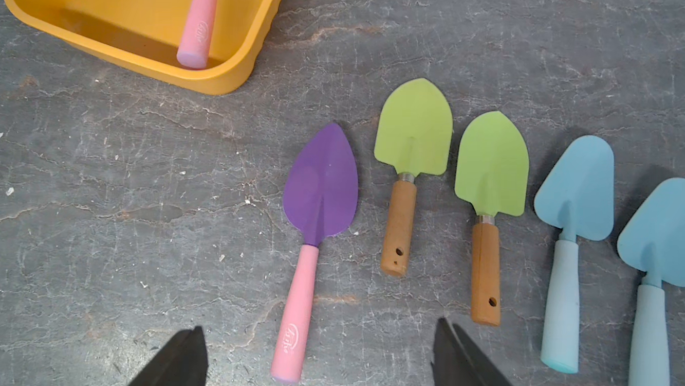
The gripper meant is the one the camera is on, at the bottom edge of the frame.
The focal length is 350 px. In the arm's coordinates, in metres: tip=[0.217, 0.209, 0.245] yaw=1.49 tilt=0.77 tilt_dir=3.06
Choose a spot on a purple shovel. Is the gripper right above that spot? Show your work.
Purple shovel: at (321, 184)
Where the gripper would land: (315, 302)
Offset right in the picture ≈ 0.006 m
Offset up in the picture ≈ 0.102 m
Picture right, in the arm's axes = (cos(yaw), sin(yaw)) = (cos(1.49), sin(1.49)) = (0.081, 0.997)
Picture up, in the arm's axes = (-sin(yaw), cos(yaw)) = (-0.997, 0.081)
Move = offset right * picture right + offset up * picture up = 0.006 * (0.081, 0.997) + 0.102 * (-0.997, 0.081) = (-0.101, 0.014) m
Goal = tip + move = (0.217, 0.209) + (-0.101, 0.014) = (0.116, 0.223) m
Length of the move = sqrt((-0.101)^2 + 0.014^2) = 0.102 m
Lined up (within 0.02 m)? 0.102 >= 0.02, so no
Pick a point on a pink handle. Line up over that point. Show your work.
Pink handle: at (291, 345)
Where the gripper would land: (315, 302)
Offset right in the picture ≈ -0.020 m
Offset up in the picture ≈ -0.029 m
Picture right, in the arm's axes = (cos(yaw), sin(yaw)) = (cos(1.49), sin(1.49)) = (0.081, 0.997)
Picture up, in the arm's axes = (-sin(yaw), cos(yaw)) = (-0.997, 0.081)
Move = offset right * picture right + offset up * picture up = -0.020 * (0.081, 0.997) + (-0.029) * (-0.997, 0.081) = (0.027, -0.022) m
Goal = tip + move = (0.217, 0.209) + (0.027, -0.022) = (0.244, 0.187) m
Length of the move = sqrt(0.027^2 + (-0.022)^2) = 0.035 m
Lined up to begin with (within 0.02 m)? 0.035 >= 0.02, so no
